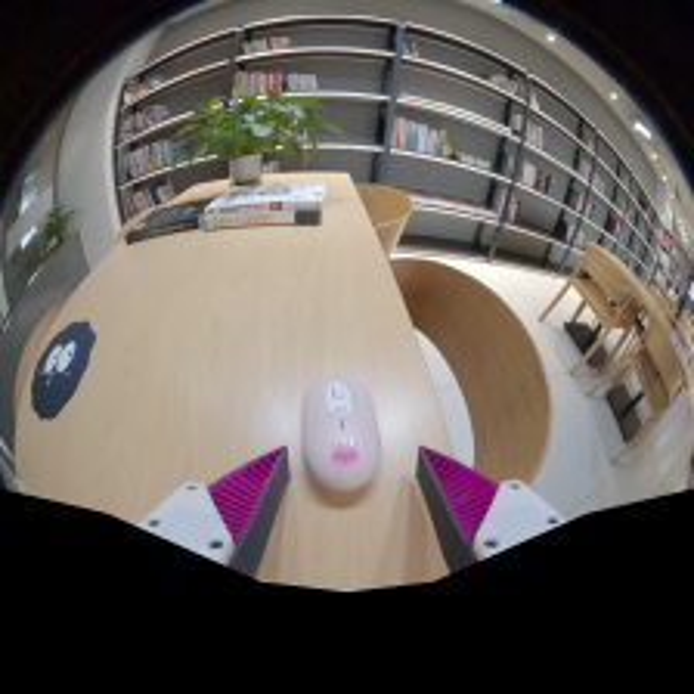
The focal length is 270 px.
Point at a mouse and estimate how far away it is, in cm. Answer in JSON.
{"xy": [342, 432], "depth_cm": 18.6}
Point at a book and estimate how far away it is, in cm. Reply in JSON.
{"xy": [187, 215], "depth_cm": 51.6}
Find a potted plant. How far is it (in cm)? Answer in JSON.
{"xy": [240, 131], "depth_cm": 46.3}
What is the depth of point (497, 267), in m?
2.159
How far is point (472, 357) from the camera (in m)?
0.452
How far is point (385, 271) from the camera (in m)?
0.415
